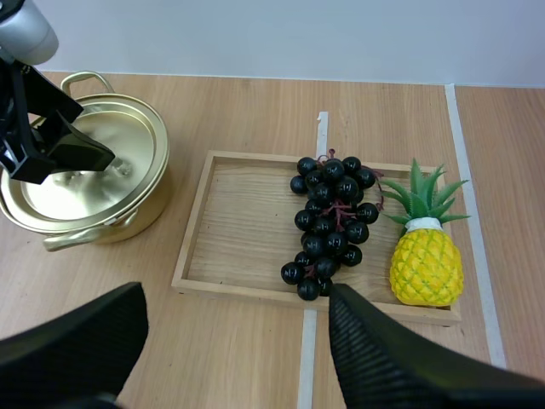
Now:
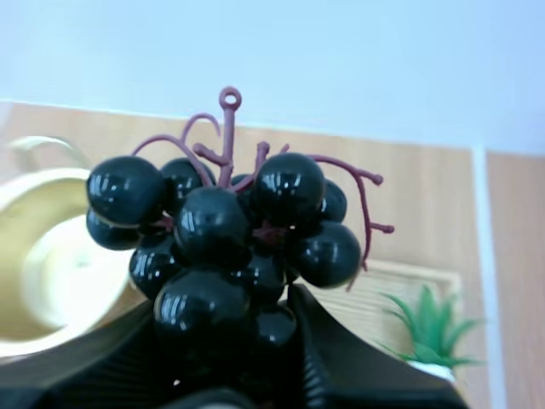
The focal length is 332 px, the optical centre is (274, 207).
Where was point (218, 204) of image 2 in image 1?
moved
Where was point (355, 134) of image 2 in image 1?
[345, 75]
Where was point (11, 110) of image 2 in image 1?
hidden
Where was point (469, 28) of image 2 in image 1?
out of view
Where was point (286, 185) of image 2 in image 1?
moved
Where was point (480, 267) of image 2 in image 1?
[458, 167]
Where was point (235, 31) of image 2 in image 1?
out of view
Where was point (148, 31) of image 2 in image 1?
out of view
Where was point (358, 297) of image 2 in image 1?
hidden
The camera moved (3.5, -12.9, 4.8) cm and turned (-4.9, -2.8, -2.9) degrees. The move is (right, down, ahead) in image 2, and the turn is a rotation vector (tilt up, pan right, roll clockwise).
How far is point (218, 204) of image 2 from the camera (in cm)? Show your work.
In image 1: it moved, so can't triangulate
Depth ≈ 9.4 cm
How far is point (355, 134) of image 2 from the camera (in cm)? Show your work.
In image 1: (345, 75)
Lens distortion: small
Corrected for the turn = (345, 75) rotated by (4.9, 2.8, 2.9) degrees = (373, 43)
Shift in y = 43 − 134 = -91 px
Pixels from centre = 43 − 207 = -164 px
Depth = (focal length × move down − pixels from centre × move ahead) ÷ shift = (332 × (-12.9) − (-164) × 4.8) ÷ (-91) = (-4282.8 − (-787.2)) ÷ (-91) = -3495.6 ÷ (-91) = 38.4 cm
